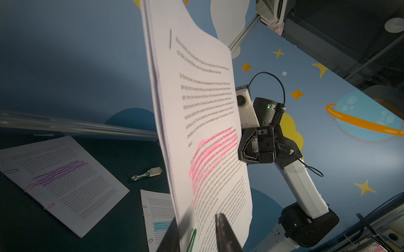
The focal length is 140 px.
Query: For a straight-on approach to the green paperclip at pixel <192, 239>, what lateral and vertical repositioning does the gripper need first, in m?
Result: 0.005 m to the left and 0.018 m down in the tool frame.
